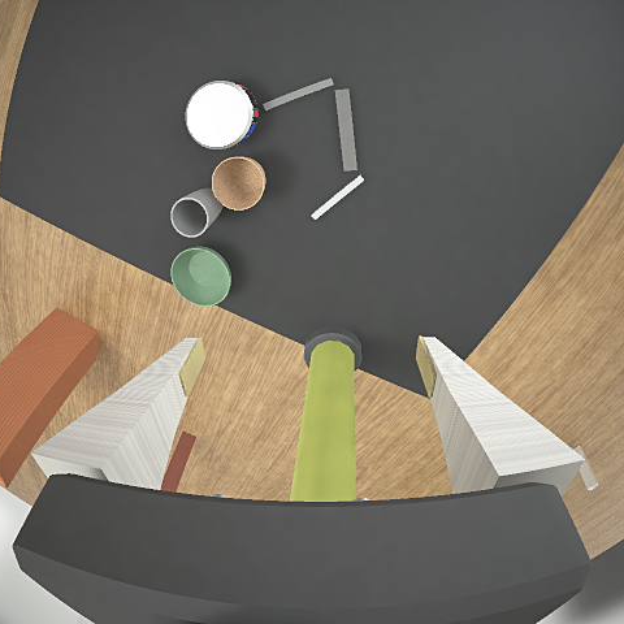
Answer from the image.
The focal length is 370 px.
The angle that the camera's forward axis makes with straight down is 32°.
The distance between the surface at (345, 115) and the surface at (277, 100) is 8.3 centimeters.
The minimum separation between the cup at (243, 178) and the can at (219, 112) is 1.4 centimeters.
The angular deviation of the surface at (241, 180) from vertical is 89°.
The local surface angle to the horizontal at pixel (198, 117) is 0°.
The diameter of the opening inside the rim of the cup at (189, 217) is 4.6 centimeters.
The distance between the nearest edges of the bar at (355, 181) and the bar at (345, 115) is 0.8 centimeters.
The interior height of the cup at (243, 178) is 4.6 centimeters.
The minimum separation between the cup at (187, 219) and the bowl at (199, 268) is 3.2 centimeters.
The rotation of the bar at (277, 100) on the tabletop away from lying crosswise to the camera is 22°.
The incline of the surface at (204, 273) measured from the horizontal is 0°.
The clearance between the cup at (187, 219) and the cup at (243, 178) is 0.9 centimeters.
